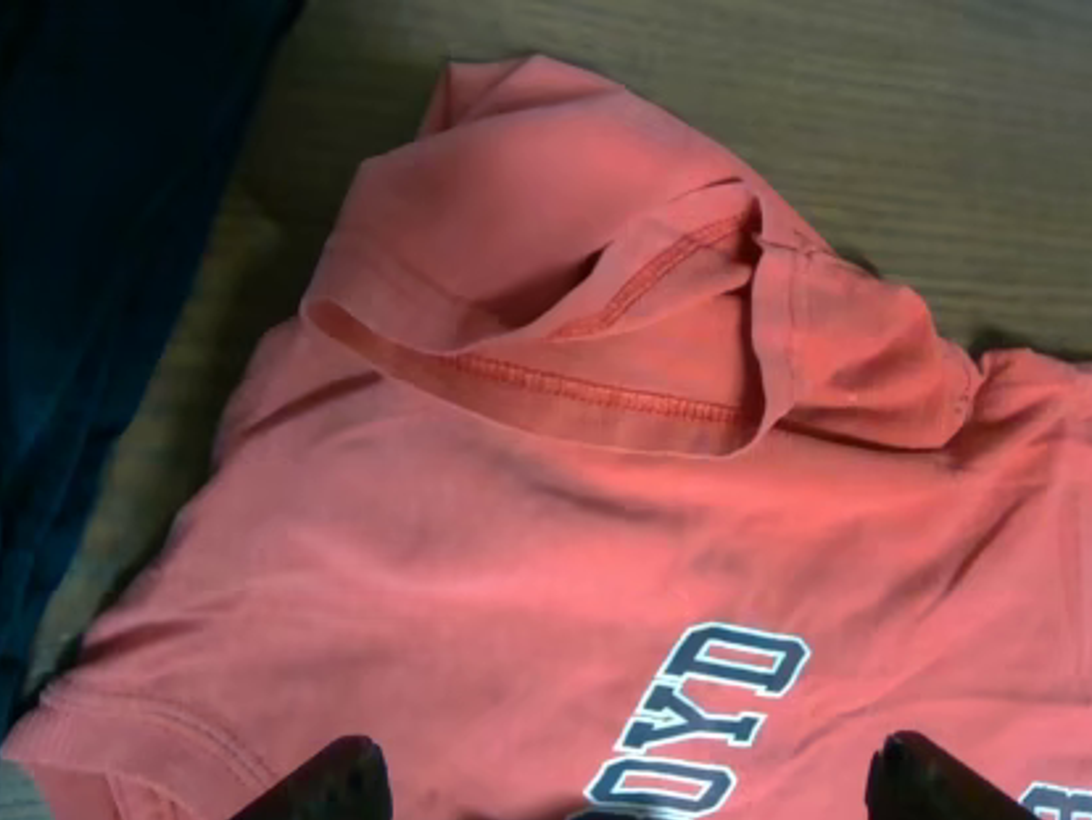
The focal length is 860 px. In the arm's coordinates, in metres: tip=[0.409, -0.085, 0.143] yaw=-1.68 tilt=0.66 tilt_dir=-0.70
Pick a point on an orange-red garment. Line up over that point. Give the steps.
Orange-red garment: at (634, 531)
Where the gripper would land: (406, 639)
Offset right in the picture ≈ 0.063 m
Offset up in the picture ≈ 0.030 m
Picture right, in the arm's axes = (cos(yaw), sin(yaw)) = (cos(-1.68), sin(-1.68)) = (-0.109, -0.994)
Picture up, in the arm's axes = (-sin(yaw), cos(yaw)) = (0.994, -0.109)
Move = offset right * picture right + offset up * picture up = 0.063 * (-0.109, -0.994) + 0.030 * (0.994, -0.109) = (0.023, -0.066) m
Goal = tip + move = (0.409, -0.085) + (0.023, -0.066) = (0.432, -0.151) m
Distance to move = sqrt(0.023^2 + (-0.066)^2) = 0.070 m
Lined up already (within 0.02 m)? 0.070 >= 0.02, so no
